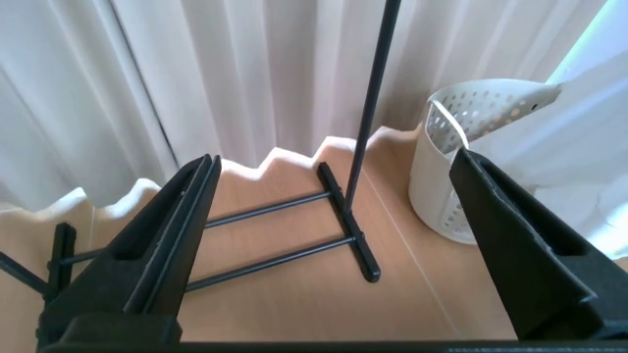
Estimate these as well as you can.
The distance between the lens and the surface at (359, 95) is 100.9 centimetres.
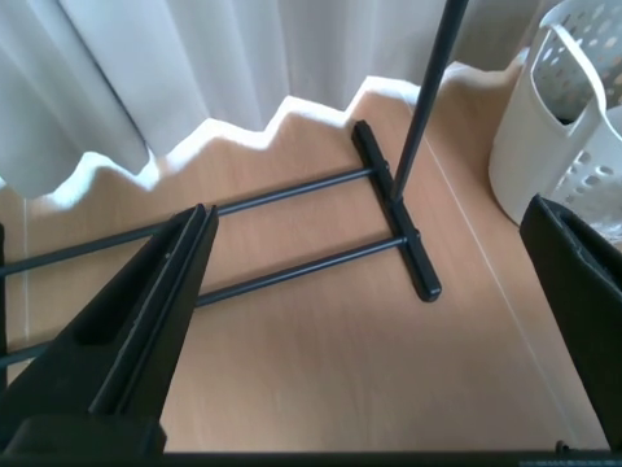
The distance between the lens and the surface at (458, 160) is 90.8 centimetres.
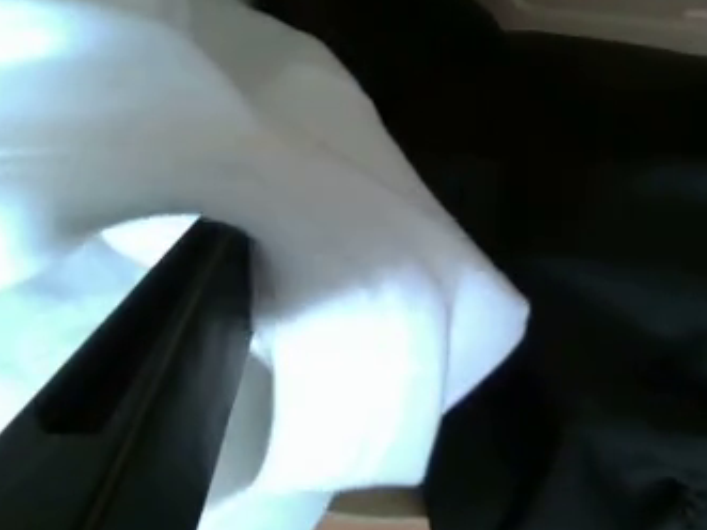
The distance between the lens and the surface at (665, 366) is 22.7 centimetres.
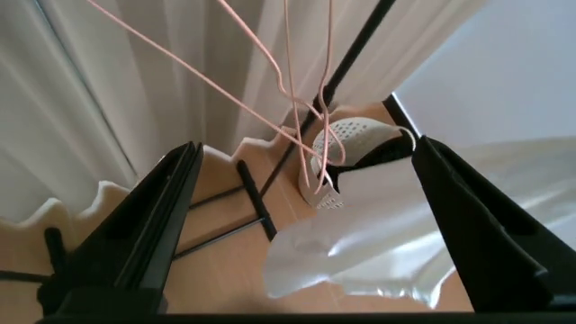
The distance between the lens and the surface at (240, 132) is 127.3 centimetres.
